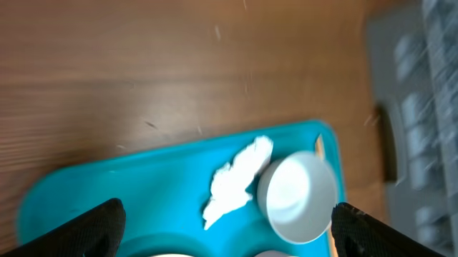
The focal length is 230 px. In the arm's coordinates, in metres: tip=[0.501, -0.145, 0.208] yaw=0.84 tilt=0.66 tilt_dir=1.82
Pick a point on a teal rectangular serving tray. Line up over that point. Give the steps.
Teal rectangular serving tray: pixel (158, 179)
Spot straight below the gripper: (160, 168)
Offset right in the picture ≈ -0.002 m
Offset up in the picture ≈ -0.014 m
Picture right, in the arm's axes = (cos(yaw), sin(yaw)) = (cos(0.84), sin(0.84)) = (0.667, 0.745)
Picture up, in the arm's axes = (-sin(yaw), cos(yaw)) = (-0.745, 0.667)
Move = offset right × picture right + offset up × picture up = -0.002 × (0.667, 0.745) + (-0.014) × (-0.745, 0.667) = (0.009, -0.011) m
Goal = tip + move = (0.501, -0.145) + (0.009, -0.011) = (0.510, -0.156) m
Length of the move = √(0.009² + (-0.011)²) = 0.014 m
Lined up before moving (within 0.02 m)? 0.014 < 0.02, so yes
